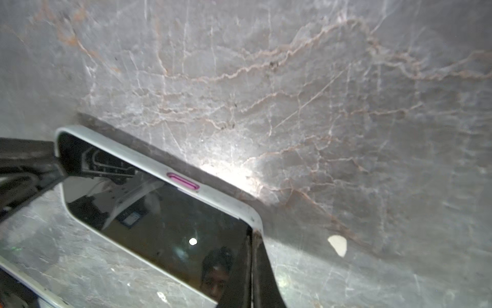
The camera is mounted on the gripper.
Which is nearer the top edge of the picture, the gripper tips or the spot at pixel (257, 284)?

The gripper tips are nearer the top of the picture than the spot at pixel (257, 284).

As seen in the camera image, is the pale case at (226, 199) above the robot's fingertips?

Yes.

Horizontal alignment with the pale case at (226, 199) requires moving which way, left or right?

Going by the photo, left.

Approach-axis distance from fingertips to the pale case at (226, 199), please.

Roughly 0.015 m ahead of the tips.

